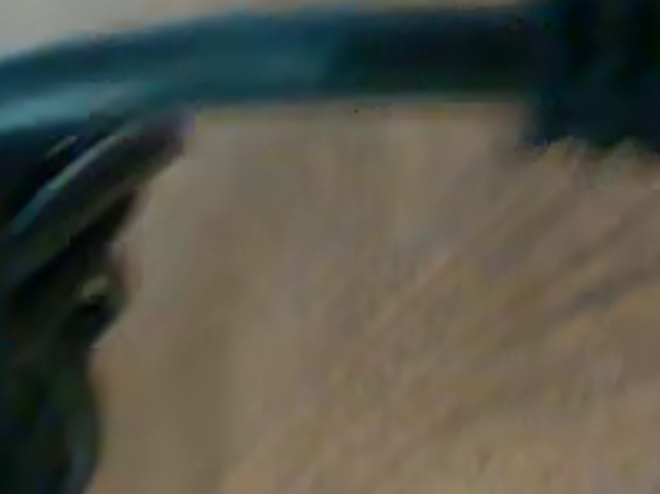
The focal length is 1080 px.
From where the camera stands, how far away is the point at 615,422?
0.228 m

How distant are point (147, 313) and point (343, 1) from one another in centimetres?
16.6

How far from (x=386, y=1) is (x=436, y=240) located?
63mm

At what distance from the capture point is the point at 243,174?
348 millimetres

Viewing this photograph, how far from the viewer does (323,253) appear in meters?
0.313

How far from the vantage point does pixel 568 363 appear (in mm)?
239

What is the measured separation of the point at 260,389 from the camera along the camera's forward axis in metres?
0.346

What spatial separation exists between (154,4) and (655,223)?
0.233 metres

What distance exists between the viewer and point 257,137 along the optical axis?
341mm

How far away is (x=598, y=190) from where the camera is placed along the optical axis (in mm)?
230

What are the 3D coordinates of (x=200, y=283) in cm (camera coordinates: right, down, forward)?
(-4.6, 1.3, 37.6)

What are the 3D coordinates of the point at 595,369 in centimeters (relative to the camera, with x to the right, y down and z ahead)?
(5.3, 2.6, 23.3)

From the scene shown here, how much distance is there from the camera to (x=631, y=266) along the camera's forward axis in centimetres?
22.4

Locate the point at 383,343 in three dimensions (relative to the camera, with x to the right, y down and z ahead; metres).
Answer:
(0.013, 0.026, 0.291)

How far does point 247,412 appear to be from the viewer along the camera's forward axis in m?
0.353
